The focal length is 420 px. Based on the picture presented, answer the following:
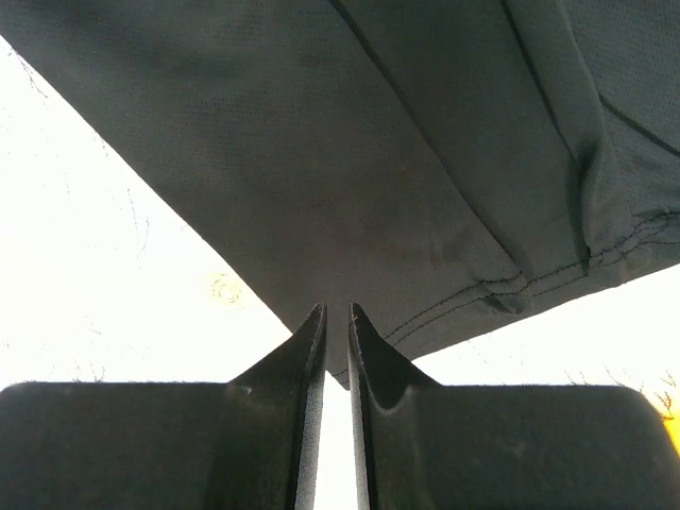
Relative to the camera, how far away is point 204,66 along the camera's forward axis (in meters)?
0.151

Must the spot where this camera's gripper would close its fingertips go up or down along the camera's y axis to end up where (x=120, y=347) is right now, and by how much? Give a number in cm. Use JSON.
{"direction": "down", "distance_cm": 3.2}

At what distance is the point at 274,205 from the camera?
180mm

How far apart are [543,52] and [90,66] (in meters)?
0.161

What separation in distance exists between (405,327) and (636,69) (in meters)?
0.139

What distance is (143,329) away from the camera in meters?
0.231

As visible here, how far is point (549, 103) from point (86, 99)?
0.174 metres

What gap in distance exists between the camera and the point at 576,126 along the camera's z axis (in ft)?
0.479

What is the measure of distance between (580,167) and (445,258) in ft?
0.208

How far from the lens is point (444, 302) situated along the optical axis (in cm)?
20.0

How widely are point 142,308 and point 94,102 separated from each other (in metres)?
0.107

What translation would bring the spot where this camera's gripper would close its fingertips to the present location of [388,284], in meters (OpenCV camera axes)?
(0.024, -0.008, 0.048)

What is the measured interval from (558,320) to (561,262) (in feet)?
0.113

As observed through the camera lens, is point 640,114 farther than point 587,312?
No

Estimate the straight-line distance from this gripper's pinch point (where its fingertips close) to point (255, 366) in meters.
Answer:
0.060

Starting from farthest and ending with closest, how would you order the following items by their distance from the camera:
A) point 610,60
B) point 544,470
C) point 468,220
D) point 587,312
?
point 587,312, point 468,220, point 610,60, point 544,470

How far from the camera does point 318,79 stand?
150 millimetres

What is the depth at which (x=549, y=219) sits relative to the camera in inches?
6.72

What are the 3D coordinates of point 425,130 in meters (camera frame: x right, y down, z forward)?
(0.032, -0.049, 0.156)

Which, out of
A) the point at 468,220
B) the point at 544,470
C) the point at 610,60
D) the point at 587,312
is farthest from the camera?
the point at 587,312

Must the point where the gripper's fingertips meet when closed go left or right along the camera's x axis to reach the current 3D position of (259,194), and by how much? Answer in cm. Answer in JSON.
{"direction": "left", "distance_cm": 3.3}

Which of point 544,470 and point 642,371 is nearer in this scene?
point 544,470

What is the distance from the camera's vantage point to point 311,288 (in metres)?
0.203

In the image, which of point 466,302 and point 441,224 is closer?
point 441,224

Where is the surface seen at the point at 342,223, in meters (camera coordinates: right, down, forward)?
(0.001, -0.016, 0.182)

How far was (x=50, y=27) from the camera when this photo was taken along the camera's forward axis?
0.149 meters

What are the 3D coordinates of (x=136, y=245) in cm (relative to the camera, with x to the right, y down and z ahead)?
(-9.8, -0.7, 19.9)
